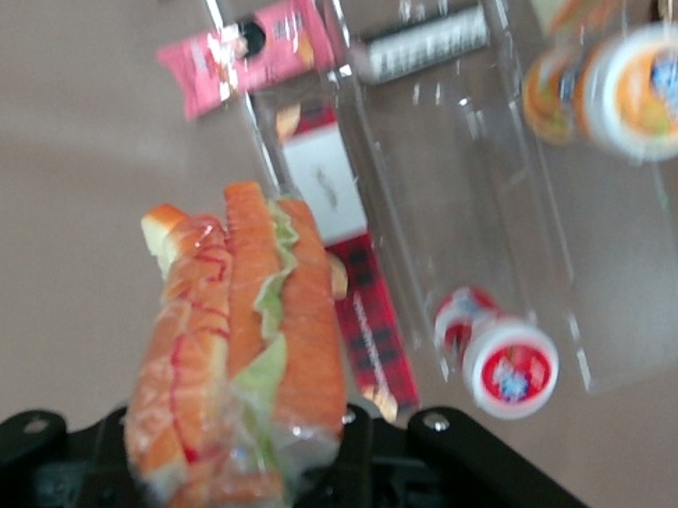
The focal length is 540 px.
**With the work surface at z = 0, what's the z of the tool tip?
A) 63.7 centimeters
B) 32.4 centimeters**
B

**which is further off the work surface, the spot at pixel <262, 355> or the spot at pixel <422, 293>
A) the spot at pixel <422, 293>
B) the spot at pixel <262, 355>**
B

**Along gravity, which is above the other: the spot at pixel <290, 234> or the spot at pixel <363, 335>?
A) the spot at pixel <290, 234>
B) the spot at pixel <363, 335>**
A

